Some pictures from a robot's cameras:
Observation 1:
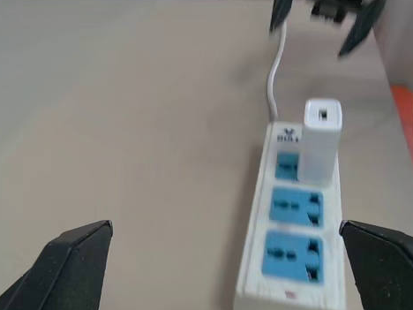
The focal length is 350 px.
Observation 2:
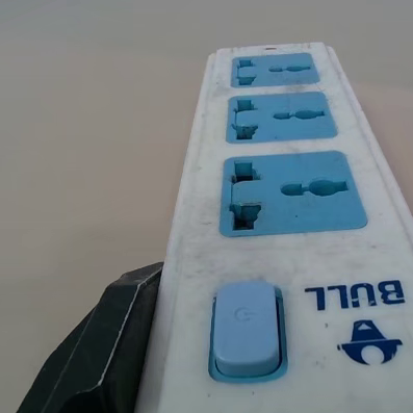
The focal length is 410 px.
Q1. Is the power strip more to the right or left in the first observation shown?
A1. Right

